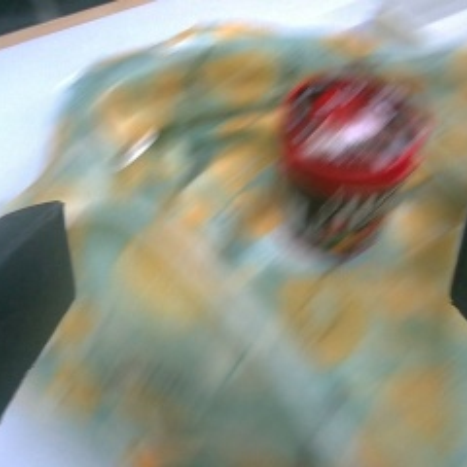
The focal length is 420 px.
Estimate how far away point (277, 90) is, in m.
0.267
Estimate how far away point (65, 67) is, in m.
0.355
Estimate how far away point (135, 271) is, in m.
0.169
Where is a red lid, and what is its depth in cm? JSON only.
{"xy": [355, 129], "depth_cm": 18.8}
